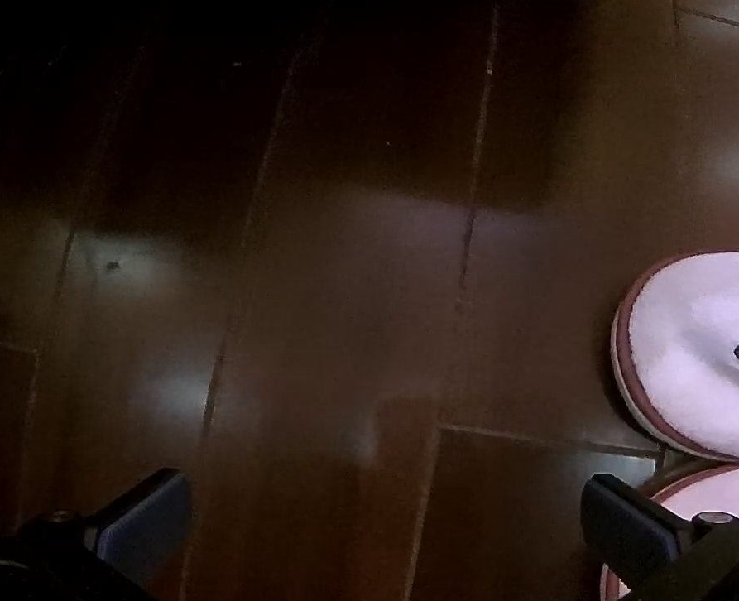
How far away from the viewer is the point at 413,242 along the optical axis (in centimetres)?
32.1

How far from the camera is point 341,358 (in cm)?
31.3

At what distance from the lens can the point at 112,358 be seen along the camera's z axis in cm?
32.8

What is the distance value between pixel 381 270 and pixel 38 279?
21.2 centimetres

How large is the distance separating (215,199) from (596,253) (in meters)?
0.210

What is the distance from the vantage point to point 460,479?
0.963ft

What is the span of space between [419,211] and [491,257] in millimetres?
45

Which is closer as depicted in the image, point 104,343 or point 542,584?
point 542,584

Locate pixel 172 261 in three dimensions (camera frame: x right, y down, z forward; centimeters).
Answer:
(-11.0, -2.3, 33.5)

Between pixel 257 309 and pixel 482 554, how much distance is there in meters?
0.170

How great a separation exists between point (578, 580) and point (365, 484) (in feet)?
0.392

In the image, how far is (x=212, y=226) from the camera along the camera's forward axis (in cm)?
33.7

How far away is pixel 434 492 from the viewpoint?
0.294 m

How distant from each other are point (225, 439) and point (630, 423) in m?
0.208

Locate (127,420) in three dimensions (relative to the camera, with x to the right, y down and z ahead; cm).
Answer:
(-13.4, 6.4, 31.9)

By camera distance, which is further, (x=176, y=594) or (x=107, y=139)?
(x=107, y=139)

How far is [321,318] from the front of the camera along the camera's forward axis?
1.045 feet

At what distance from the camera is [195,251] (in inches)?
13.19

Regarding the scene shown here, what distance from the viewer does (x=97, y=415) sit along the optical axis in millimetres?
322

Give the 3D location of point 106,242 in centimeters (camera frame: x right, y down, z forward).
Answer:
(-15.6, -3.6, 34.3)
